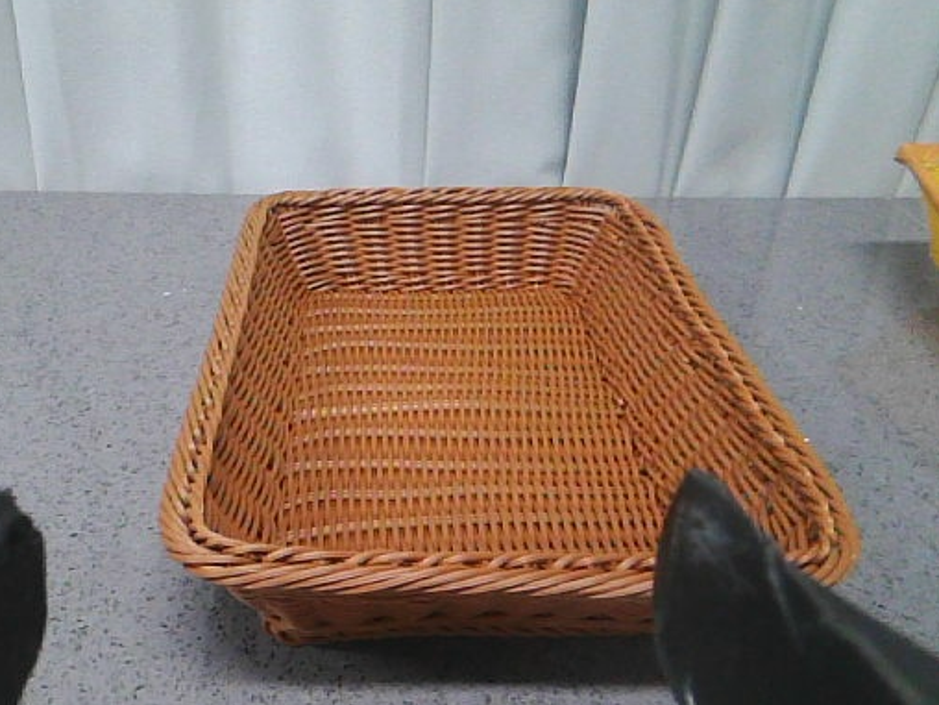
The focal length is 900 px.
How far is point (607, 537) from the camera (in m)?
0.39
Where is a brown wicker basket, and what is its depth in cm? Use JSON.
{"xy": [494, 400], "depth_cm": 47.5}
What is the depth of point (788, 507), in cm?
33.9
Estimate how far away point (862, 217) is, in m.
0.73
